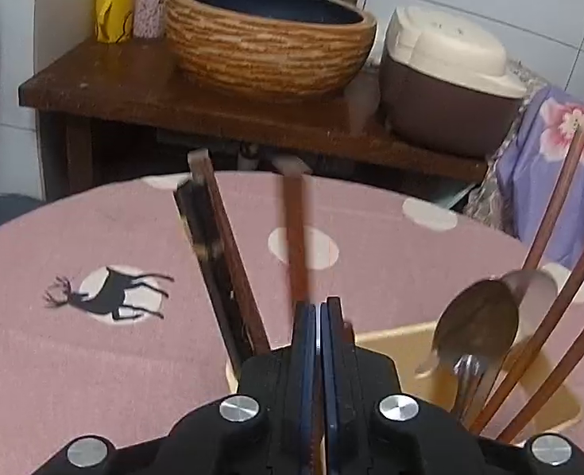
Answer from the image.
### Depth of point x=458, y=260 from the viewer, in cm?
Depth: 51.7 centimeters.

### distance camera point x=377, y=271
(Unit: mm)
Roughly 479 millimeters from the viewpoint.

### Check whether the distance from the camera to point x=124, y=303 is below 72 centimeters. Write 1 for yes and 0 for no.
1

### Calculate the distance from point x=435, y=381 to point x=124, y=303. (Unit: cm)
I'd say 26.3 centimeters.

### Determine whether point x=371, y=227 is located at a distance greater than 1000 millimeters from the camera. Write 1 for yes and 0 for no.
0

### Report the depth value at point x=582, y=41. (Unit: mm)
Somewhere near 1038 millimeters.

